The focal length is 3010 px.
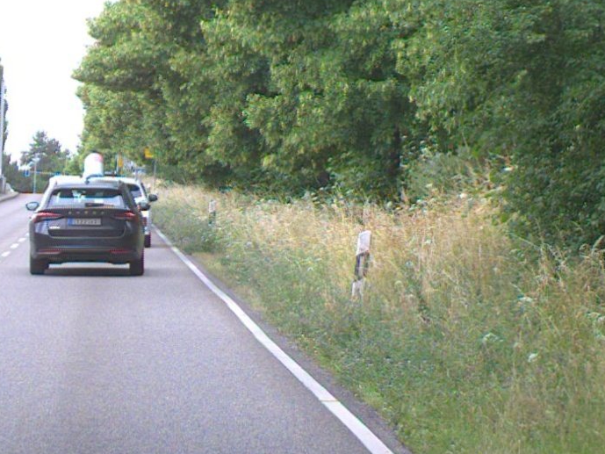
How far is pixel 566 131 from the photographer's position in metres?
23.1

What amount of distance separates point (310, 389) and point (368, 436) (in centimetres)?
380

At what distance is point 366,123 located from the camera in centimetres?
3977

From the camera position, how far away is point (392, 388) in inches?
807

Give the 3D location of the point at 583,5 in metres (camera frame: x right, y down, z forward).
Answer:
(1.90, -1.49, 20.54)

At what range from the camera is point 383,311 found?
979 inches

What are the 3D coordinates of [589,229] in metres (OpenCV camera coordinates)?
(2.09, 0.02, 22.06)

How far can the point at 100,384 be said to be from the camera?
22.1 metres

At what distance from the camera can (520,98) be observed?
2179 cm

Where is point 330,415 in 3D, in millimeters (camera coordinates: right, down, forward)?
(181, 1212, 19516)

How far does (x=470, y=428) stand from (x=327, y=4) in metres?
22.4

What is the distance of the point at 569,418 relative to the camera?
17561 mm

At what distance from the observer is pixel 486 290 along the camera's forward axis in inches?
925

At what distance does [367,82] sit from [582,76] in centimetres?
1808

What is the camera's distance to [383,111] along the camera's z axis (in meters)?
39.4
